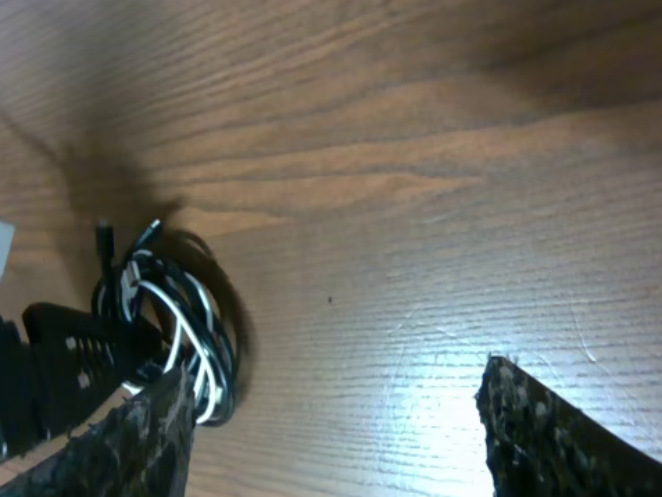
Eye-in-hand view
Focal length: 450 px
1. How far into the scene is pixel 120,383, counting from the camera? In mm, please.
Estimated at 255 millimetres.
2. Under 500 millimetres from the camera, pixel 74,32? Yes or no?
Yes.
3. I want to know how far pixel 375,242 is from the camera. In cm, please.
It's roughly 22.7 centimetres from the lens.
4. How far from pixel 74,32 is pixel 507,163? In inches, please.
Roughly 11.9 inches in a straight line.
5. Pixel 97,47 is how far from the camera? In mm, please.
I'd estimate 301 millimetres.
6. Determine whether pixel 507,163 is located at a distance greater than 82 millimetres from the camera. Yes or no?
Yes.
